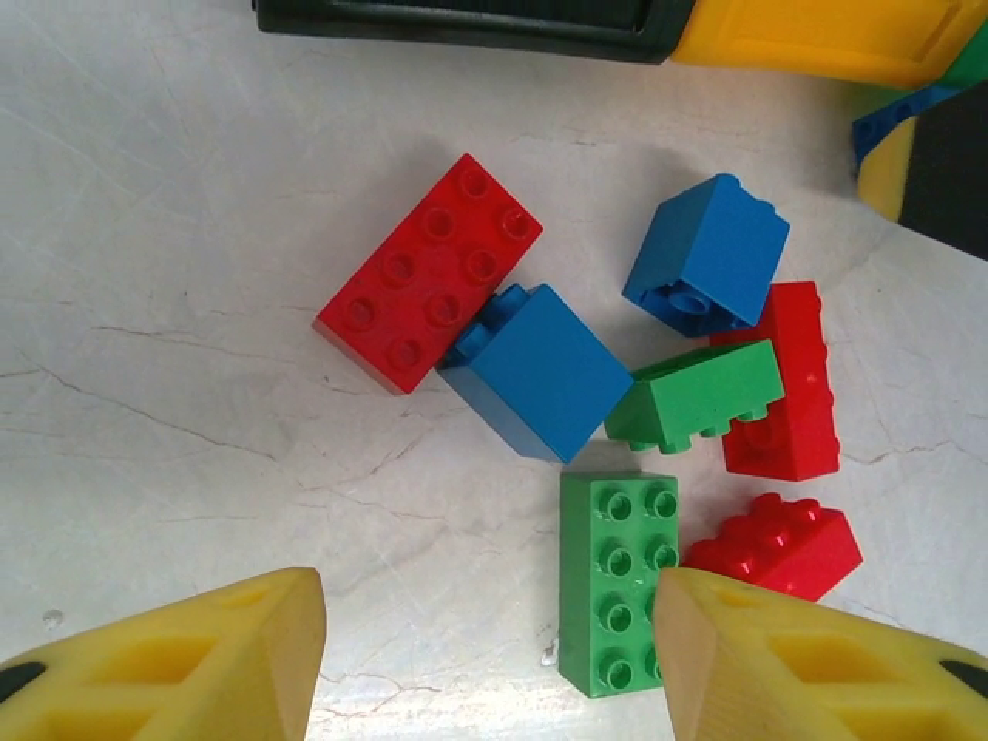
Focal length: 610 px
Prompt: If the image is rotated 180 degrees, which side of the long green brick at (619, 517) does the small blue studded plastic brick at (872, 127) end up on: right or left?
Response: left

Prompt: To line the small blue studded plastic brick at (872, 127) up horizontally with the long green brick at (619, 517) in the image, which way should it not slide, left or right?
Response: right

